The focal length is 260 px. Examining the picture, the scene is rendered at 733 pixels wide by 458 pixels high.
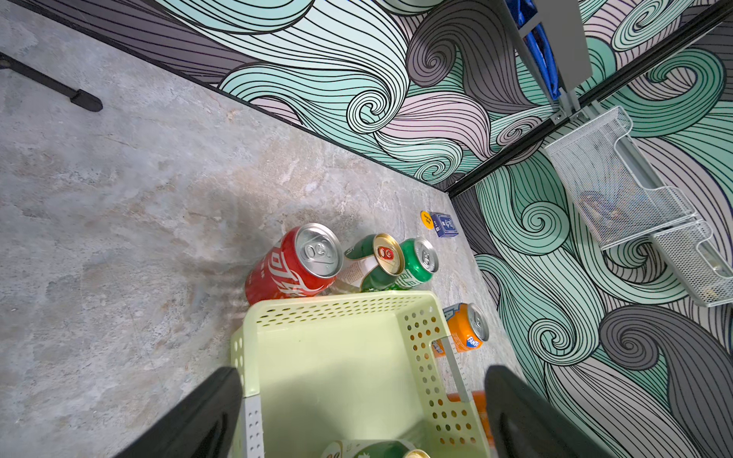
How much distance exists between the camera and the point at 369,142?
635 millimetres

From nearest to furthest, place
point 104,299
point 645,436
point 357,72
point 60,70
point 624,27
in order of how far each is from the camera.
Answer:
point 104,299, point 60,70, point 357,72, point 624,27, point 645,436

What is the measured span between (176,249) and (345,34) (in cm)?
39.1

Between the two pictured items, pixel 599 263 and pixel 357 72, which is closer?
pixel 357 72

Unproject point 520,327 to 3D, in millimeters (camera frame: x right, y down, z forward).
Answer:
(467, 258, 756)

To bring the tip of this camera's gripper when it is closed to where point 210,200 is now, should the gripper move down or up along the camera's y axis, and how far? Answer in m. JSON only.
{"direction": "up", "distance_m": 0.089}

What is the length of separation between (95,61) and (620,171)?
0.922m

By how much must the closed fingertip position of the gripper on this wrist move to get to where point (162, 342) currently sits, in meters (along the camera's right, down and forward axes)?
(-0.180, 0.042, 0.136)

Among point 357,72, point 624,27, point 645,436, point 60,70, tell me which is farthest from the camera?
point 645,436

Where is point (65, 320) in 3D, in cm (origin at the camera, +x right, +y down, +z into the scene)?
(-23.2, 6.3, 20.0)

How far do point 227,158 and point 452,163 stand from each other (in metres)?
0.657

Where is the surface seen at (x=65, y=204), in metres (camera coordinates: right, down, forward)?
(-0.265, -0.025, 0.229)

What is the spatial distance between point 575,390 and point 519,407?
2.774 ft

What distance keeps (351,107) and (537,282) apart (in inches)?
26.67

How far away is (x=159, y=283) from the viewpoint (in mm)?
249

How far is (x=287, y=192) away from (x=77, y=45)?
0.276m

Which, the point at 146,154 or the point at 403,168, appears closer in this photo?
the point at 146,154

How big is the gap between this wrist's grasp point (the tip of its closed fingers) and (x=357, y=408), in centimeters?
27.6

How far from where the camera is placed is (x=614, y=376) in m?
0.615

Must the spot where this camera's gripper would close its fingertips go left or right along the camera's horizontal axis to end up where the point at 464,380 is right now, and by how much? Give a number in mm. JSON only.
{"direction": "right", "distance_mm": 143}

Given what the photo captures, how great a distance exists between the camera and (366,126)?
58.7 centimetres

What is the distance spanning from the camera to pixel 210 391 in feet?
0.260

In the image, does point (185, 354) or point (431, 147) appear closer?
point (185, 354)

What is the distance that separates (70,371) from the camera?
19.1 cm

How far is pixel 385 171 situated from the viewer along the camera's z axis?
2.146ft

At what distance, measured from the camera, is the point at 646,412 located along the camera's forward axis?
0.575 m

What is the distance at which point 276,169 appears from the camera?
41.2 cm
